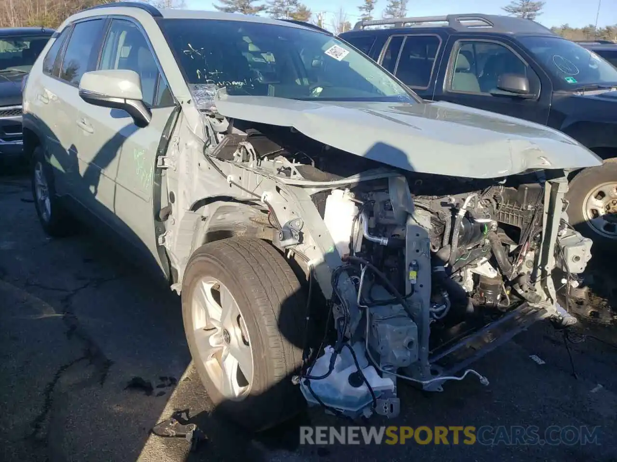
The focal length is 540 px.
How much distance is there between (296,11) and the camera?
27.5 metres

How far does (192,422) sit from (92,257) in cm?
260

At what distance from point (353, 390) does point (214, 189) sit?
4.10 ft

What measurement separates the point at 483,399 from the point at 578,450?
538 mm

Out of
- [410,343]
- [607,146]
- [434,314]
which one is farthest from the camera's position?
[607,146]

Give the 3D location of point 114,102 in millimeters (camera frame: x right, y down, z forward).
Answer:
(-1087, -721, 3021)

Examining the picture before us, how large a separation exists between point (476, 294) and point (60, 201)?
141 inches

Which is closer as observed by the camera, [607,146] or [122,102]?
[122,102]

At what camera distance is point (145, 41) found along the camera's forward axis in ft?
11.1

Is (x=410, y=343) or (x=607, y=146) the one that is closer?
(x=410, y=343)

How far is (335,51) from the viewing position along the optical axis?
4.02m

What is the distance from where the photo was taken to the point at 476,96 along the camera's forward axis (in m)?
5.80

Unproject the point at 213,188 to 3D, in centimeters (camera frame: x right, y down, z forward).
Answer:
(-49, -22, 281)

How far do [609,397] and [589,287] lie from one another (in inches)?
60.9

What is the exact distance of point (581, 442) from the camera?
9.12 feet

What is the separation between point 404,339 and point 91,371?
203 centimetres

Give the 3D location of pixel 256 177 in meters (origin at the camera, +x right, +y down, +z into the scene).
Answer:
(-0.25, -0.26, 2.58)

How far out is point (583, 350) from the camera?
364 cm

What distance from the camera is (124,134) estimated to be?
338cm

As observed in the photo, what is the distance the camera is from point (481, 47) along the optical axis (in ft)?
19.5

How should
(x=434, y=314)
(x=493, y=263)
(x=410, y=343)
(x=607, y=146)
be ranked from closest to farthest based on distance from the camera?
1. (x=410, y=343)
2. (x=434, y=314)
3. (x=493, y=263)
4. (x=607, y=146)

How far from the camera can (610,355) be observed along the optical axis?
141 inches

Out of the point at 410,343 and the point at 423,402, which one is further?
the point at 423,402
